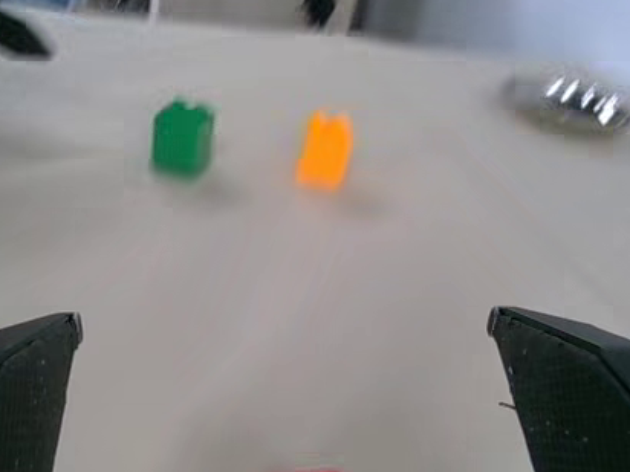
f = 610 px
camera-to-spot at (546, 394) distance: 9 cm
the spot at (109, 211) or the spot at (532, 347) farther away: The spot at (109, 211)
the spot at (552, 359) depth: 9 cm
